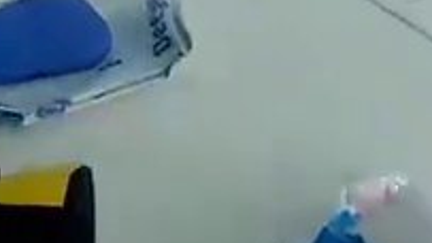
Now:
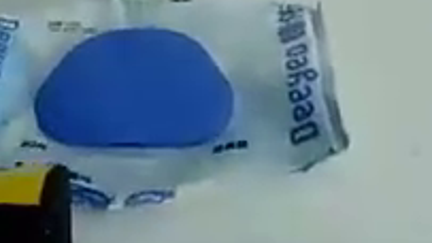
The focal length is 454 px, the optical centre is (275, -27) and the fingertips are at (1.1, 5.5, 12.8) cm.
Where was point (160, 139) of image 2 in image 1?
[59, 69]
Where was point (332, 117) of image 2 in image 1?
[180, 31]
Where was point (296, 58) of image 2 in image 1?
out of view
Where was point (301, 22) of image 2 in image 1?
out of view
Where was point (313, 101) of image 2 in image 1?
[166, 22]
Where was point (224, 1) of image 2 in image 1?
out of view
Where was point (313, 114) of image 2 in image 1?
[166, 30]
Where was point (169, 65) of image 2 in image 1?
[61, 16]
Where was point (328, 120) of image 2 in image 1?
[177, 33]
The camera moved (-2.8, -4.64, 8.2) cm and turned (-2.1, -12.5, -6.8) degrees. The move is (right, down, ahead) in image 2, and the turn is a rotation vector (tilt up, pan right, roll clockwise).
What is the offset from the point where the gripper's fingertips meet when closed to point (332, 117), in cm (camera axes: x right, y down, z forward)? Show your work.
In image 1: (180, 31)
Lens distortion: small
With the camera's turn undone = (180, 31) rotated by (2.1, 12.5, 6.8) degrees = (275, 7)
Parallax in y = 7 - 117 = -110 px
Pixels from centre = 7 - (-27) = 34 px
Depth = (focal length · move down - pixels from centre · move ahead) / parallax = (454 · (-4.64) - 34 · 8.2) / (-110) = (-2106.56 - 278.8) / (-110) = -2385.36 / (-110) = 21.7 cm
Right of the camera ≈ 2.9 cm
Down from the camera ≈ 7.2 cm
From the fingertips = (right, down, depth) - fingertips = (2.9, 7.2, 21.7) - (1.1, 5.5, 12.8) = (1.8, 1.7, 8.9) cm
Between the fingers? no
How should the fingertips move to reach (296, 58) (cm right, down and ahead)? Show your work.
In image 1: out of view, so can't triangulate
Estimated depth ≈ 24.2 cm
Right of the camera = (x - centre x) · depth / focal length = (296 - 275) · 24.2 / 454 = 1.1 cm
Down from the camera = (y - centre y) · depth / focal length = (58 - (-27)) · 24.2 / 454 = 4.5 cm
From the fingertips = (right, down, depth) - fingertips = (1.1, 4.5, 24.2) - (1.1, 5.5, 12.8) = (0.0, -1.0, 11.4) cm
Between the fingers? no
